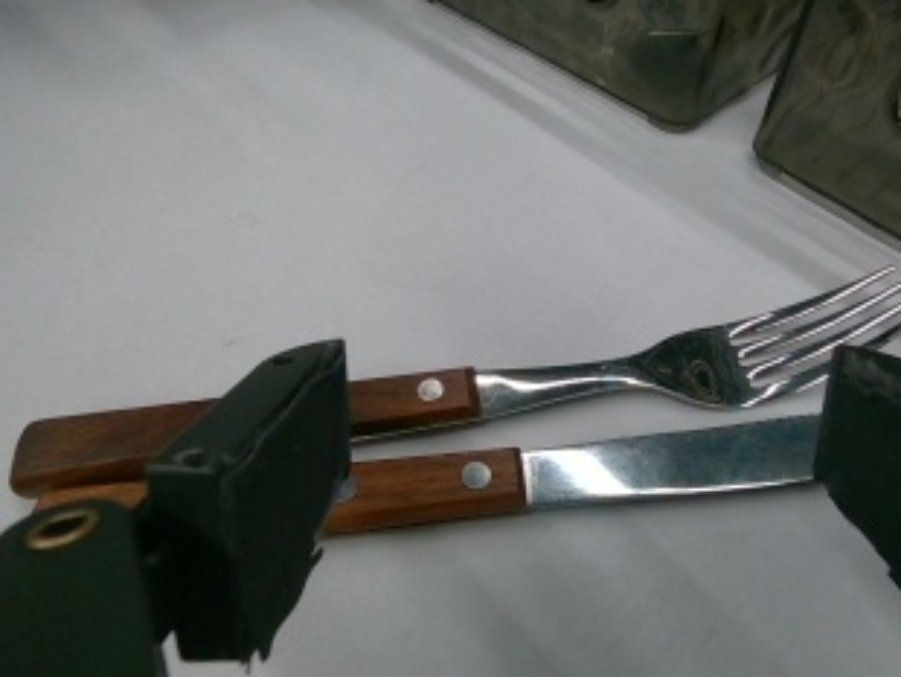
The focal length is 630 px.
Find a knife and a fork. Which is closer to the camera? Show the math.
Knife: at (405, 492), depth ≈ 12.6 cm
Fork: at (730, 364), depth ≈ 15.4 cm
Compare the depths: 12.6 < 15.4
Closer to the camera: knife
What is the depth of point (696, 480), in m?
0.134
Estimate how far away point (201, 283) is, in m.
0.174
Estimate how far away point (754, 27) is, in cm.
20.5
